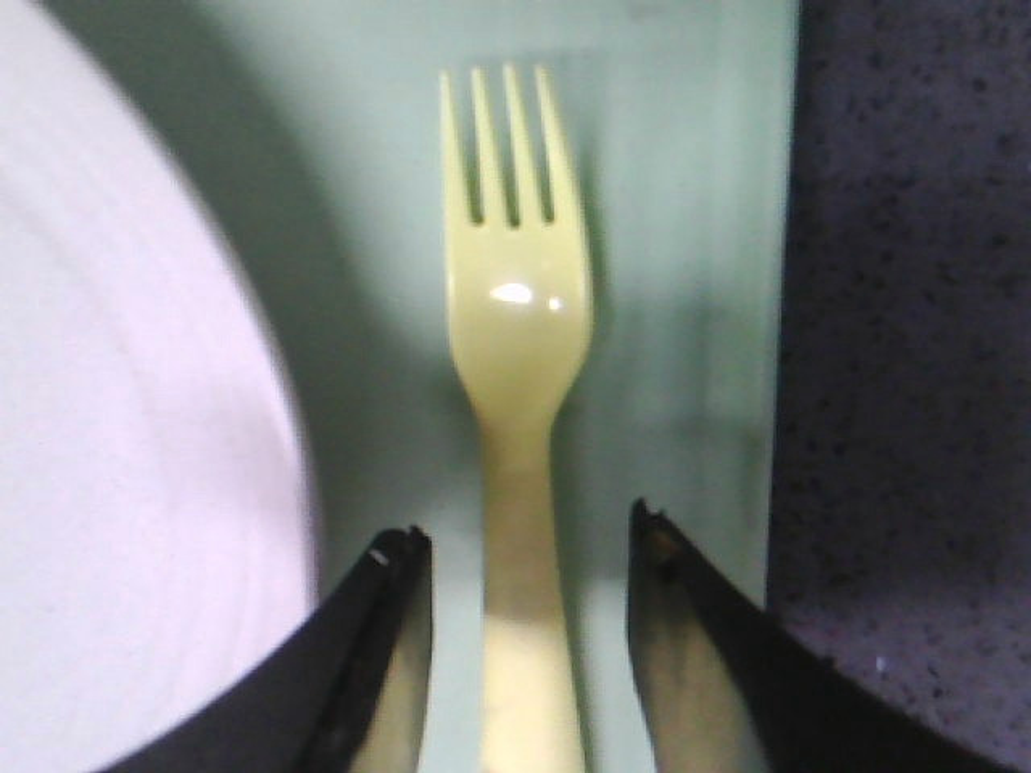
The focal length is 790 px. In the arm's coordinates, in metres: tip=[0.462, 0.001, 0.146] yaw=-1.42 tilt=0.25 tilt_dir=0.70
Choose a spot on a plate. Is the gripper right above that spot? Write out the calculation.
Plate: at (155, 522)
Spot straight below the gripper: (545, 533)
Gap right in the picture: about -0.073 m
Gap up in the picture: about 0.000 m
Picture right, in the arm's axes = (cos(yaw), sin(yaw)) = (cos(-1.42), sin(-1.42)) = (0.150, -0.989)
Picture up, in the arm's axes = (-sin(yaw), cos(yaw)) = (0.989, 0.150)
Move = gap right * picture right + gap up * picture up = -0.073 * (0.150, -0.989) + 0.000 * (0.989, 0.150) = (-0.011, 0.072) m
Goal = tip + move = (0.462, 0.001) + (-0.011, 0.072) = (0.451, 0.073) m
Length of the move = sqrt((-0.011)^2 + 0.072^2) = 0.073 m
Lined up (within 0.02 m)? 0.073 >= 0.02, so no
